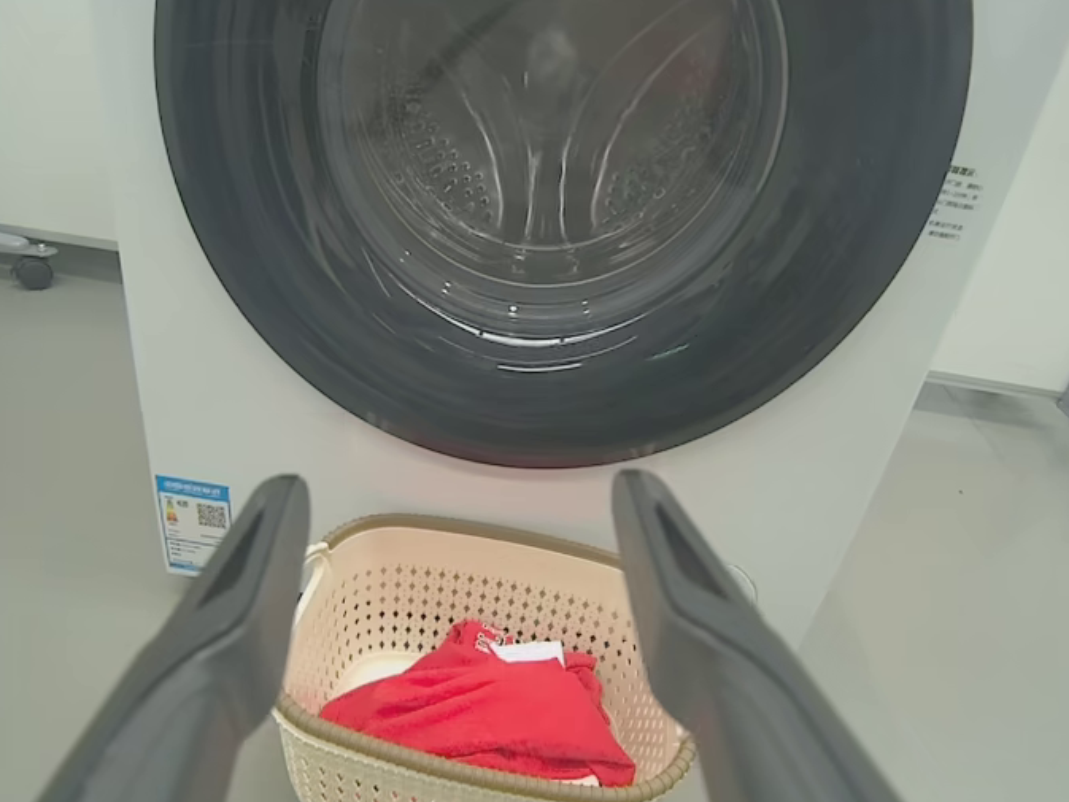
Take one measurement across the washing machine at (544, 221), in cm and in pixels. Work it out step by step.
True size ≈ 57.5 cm
Edges: (118, 221), (990, 221)
Apparent size = 990 − 118 = 872 px
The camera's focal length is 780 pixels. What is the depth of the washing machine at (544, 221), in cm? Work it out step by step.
Depth = focal length × true size ÷ apparent size = 780 × 57.5 ÷ 872 = 51.4 cm
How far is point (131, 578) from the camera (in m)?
0.72
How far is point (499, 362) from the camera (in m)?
0.55
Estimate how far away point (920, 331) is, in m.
0.52
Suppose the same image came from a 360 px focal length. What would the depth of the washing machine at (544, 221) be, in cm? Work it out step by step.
Depth = focal length × true size ÷ apparent size = 360 × 57.5 ÷ 872 = 23.7 cm
